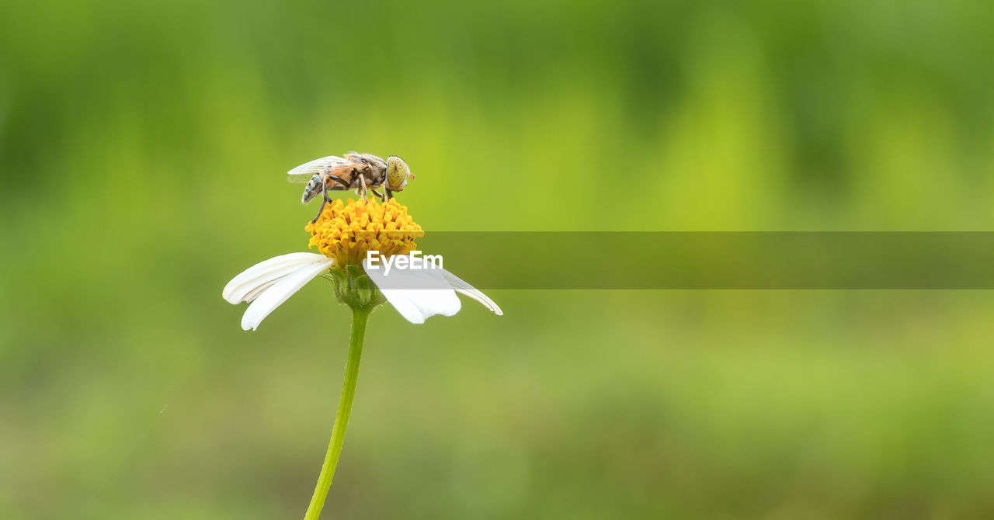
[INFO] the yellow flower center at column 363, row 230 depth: 12.0 cm
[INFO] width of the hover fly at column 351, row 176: 0.4 cm
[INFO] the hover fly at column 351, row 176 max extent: 1.1 cm
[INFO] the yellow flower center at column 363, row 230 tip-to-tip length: 1.0 cm
